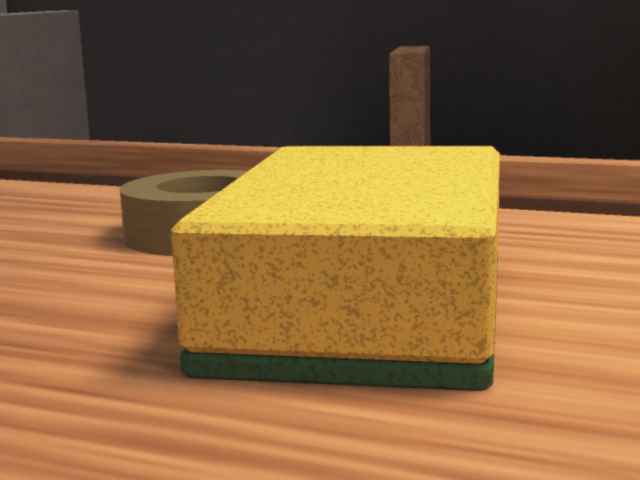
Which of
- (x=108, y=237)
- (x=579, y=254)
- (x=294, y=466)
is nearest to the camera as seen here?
(x=294, y=466)

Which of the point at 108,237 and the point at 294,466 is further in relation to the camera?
the point at 108,237

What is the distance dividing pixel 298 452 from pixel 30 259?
17.5cm

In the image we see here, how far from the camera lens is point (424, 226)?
20.3 cm

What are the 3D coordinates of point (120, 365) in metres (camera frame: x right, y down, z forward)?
(-0.047, 0.030, 0.230)

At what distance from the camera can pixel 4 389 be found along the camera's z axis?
21.8cm

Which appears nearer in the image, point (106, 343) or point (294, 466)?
point (294, 466)

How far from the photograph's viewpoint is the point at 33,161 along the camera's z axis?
0.661 metres

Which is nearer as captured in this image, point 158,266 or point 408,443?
point 408,443

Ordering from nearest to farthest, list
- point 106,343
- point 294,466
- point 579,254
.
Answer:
point 294,466 < point 106,343 < point 579,254

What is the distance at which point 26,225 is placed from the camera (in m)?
0.377

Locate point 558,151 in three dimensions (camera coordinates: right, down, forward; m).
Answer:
(0.807, -0.300, 3.281)

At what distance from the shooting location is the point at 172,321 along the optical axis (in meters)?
0.260

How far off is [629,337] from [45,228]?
22.7cm

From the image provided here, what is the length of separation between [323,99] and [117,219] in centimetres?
329.2

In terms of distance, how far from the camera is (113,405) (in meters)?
0.208

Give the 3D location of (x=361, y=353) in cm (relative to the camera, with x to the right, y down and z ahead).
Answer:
(0.9, 2.5, 21.1)

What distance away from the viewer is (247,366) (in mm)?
217

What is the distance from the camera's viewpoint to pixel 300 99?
3.675 metres

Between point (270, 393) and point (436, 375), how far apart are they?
36mm

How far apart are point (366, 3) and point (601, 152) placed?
3.215 ft

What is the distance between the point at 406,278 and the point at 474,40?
3.233 meters

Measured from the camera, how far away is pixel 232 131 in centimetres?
384.5
